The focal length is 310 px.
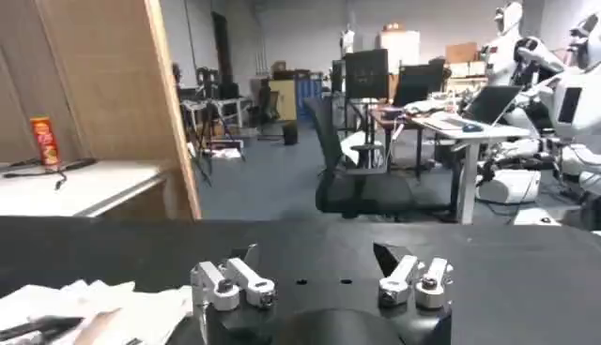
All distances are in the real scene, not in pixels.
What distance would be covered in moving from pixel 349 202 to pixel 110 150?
1.267 metres

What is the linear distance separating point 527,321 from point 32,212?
1.129 m

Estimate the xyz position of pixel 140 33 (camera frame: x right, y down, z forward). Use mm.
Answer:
(-729, -643, 1358)

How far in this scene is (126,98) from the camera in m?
1.465

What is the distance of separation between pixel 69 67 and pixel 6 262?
4.044ft

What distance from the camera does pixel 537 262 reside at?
47.3 cm

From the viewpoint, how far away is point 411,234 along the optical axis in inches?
23.19

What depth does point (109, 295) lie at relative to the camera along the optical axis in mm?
441

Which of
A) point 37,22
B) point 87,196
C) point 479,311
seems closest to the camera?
point 479,311

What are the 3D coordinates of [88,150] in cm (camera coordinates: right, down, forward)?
(-109.9, -13.4, 155.5)

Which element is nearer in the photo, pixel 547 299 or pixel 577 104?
pixel 547 299

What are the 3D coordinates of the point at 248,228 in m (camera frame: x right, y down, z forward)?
(-0.118, 0.112, 0.663)

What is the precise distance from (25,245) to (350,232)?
682mm

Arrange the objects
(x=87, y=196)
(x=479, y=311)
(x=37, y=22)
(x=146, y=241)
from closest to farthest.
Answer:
(x=479, y=311) < (x=146, y=241) < (x=87, y=196) < (x=37, y=22)

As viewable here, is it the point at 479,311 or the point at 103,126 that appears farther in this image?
the point at 103,126

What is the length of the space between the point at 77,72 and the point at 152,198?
2.389 ft

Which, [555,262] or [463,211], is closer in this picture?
[555,262]

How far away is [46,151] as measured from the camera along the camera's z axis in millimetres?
1398

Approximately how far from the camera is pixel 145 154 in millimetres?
1531

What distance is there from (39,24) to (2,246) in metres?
1.283

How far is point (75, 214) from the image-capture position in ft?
2.713

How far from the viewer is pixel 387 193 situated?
67.72 inches

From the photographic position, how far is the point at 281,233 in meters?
0.629
